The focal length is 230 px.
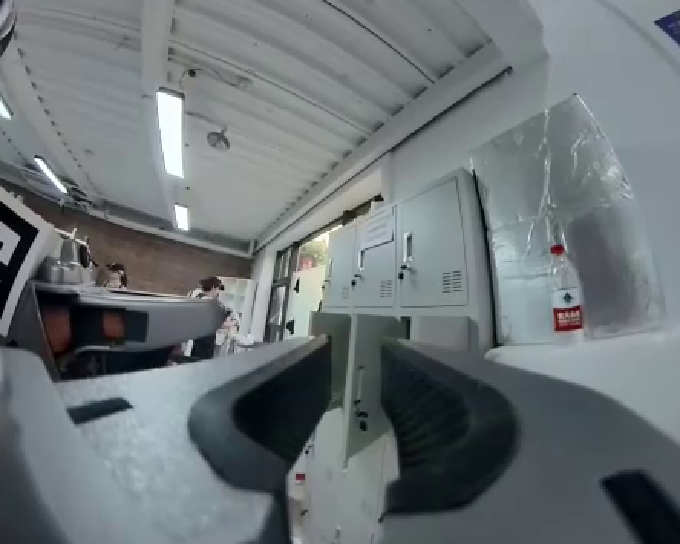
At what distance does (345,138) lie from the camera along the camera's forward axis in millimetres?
1896

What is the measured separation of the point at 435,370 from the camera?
0.255ft

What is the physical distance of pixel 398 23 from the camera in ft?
2.761

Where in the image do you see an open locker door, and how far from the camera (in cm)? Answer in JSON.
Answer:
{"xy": [363, 386], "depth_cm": 63.3}

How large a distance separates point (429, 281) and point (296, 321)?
123.09 inches

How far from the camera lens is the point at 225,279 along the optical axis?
479.9 cm

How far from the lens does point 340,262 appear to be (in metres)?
1.228

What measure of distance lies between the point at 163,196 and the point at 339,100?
11.566 ft

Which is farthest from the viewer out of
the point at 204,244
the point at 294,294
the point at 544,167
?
the point at 204,244

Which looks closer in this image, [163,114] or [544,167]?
[544,167]

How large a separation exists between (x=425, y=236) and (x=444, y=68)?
1.326 m

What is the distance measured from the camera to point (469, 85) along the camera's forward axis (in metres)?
0.999

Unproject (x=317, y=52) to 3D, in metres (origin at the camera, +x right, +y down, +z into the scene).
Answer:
(-0.176, -1.409, 1.097)

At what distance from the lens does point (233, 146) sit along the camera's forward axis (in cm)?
209.5

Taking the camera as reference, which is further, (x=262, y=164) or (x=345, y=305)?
(x=262, y=164)

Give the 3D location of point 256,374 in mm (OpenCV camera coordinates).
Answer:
(-27, 34, 74)

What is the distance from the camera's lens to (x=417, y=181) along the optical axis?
1.430m

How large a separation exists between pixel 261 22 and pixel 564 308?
192.6 cm
